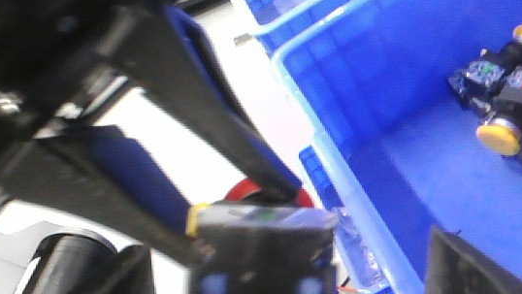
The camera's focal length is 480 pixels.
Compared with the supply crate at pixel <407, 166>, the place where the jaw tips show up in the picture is lower.
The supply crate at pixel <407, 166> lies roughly 40.6 cm from the fingertips.
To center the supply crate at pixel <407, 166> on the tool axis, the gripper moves 12.7 cm right and 12.8 cm down.
